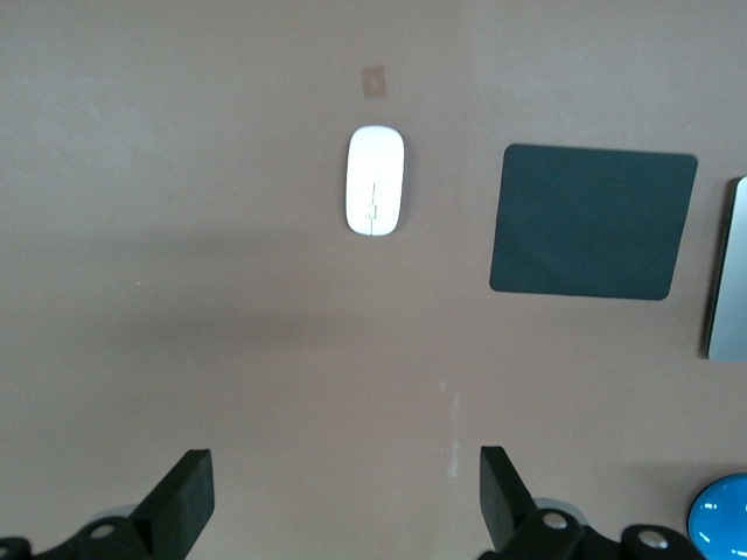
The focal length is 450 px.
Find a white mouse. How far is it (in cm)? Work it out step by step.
Pixel: (377, 146)
Endpoints: (372, 235), (377, 125)
Size in the image = sqrt((377 - 372)^2 + (235 - 125)^2) = 110 px
Real size: about 11.3 cm
Distance from the camera = focal length * real size / size in the image = 450 * 11.3 / 110 = 46.2 cm
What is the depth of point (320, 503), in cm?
59.1
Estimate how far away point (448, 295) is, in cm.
51.6
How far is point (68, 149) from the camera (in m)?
0.481
